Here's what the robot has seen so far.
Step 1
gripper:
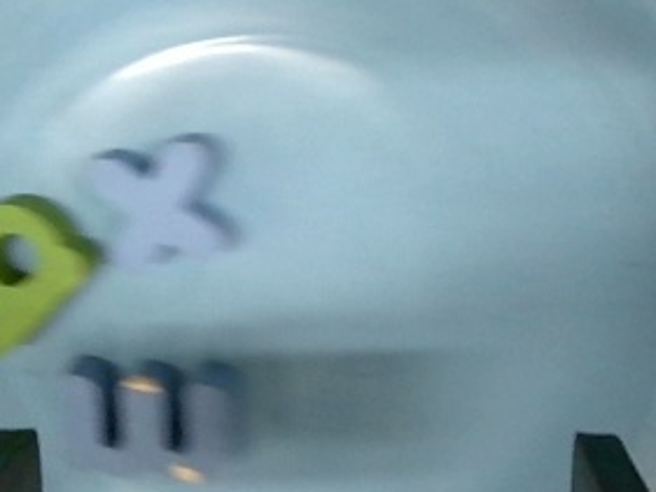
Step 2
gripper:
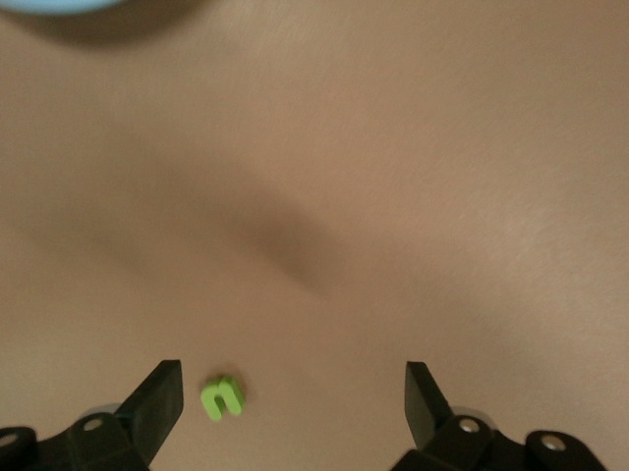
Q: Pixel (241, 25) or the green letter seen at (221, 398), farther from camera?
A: The green letter seen at (221, 398)
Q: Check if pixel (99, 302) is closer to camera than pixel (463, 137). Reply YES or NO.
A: NO
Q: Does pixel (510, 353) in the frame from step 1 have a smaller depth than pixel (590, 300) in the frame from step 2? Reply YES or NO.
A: YES
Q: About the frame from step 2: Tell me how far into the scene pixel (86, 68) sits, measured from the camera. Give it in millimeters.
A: Around 202 mm
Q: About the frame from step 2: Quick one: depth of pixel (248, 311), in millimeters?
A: Around 231 mm
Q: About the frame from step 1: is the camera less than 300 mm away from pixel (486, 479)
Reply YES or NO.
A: YES
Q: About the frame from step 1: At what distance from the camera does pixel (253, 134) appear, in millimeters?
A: Around 177 mm
